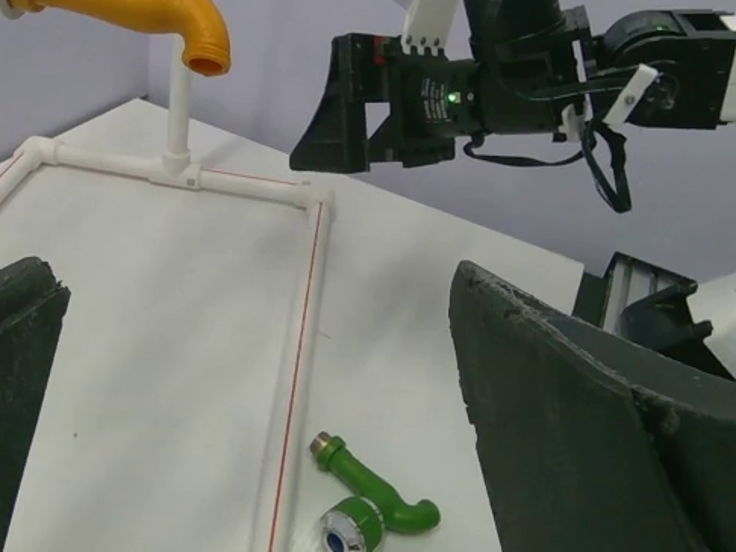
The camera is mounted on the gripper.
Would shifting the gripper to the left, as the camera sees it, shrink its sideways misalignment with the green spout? No.
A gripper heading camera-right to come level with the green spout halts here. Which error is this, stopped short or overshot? Stopped short.
